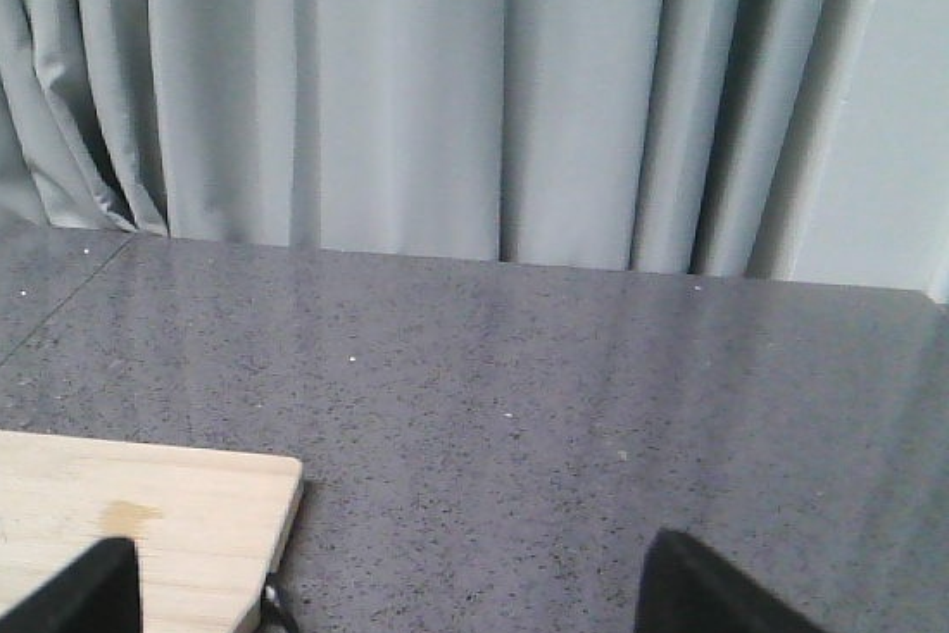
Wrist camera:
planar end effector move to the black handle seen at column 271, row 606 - 5.4 centimeters left, 15.4 centimeters down
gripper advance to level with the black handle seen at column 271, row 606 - 20.5 centimeters
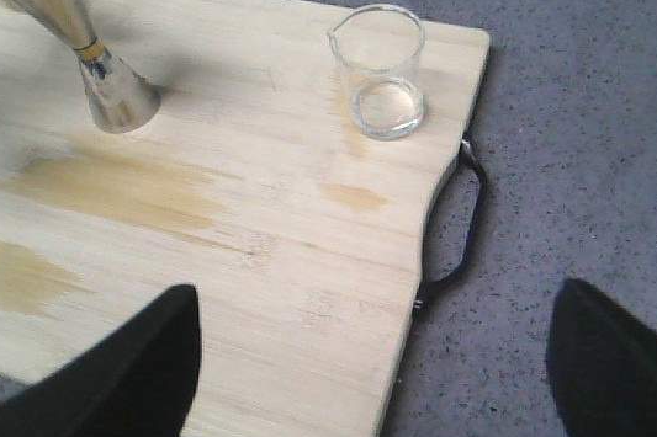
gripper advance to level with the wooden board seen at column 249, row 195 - 20.1 centimeters
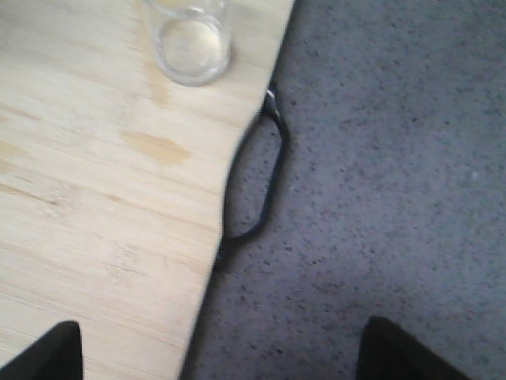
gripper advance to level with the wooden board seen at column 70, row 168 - 14.4 centimeters
